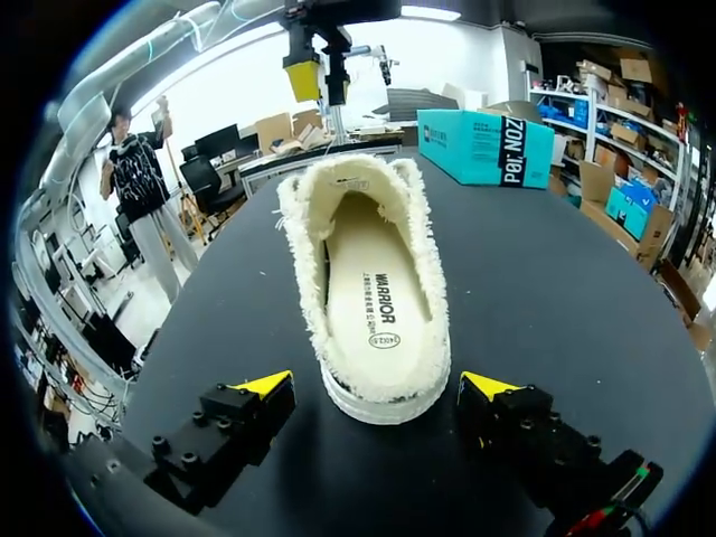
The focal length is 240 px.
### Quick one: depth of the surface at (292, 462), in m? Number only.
0.100

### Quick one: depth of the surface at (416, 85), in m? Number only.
2.248

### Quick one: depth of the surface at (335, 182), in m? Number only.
0.129

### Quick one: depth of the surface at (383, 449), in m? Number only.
0.105

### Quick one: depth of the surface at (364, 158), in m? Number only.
0.113

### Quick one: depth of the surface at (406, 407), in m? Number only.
0.103

